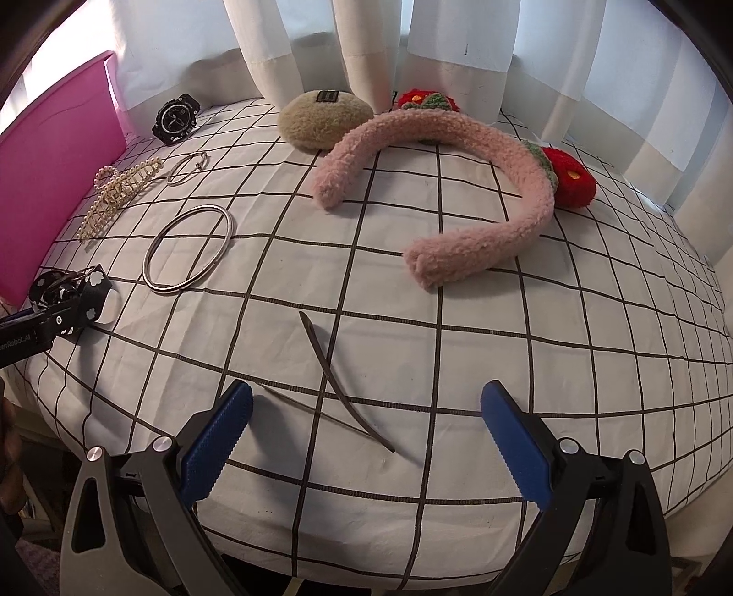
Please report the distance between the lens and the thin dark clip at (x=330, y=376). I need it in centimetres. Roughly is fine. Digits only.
11
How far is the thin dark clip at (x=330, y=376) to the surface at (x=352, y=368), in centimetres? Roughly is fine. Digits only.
1
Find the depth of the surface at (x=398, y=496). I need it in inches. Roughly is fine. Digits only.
4
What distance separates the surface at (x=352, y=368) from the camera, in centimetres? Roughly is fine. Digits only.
12
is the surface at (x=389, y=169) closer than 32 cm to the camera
yes
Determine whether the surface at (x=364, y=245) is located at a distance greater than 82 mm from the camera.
yes
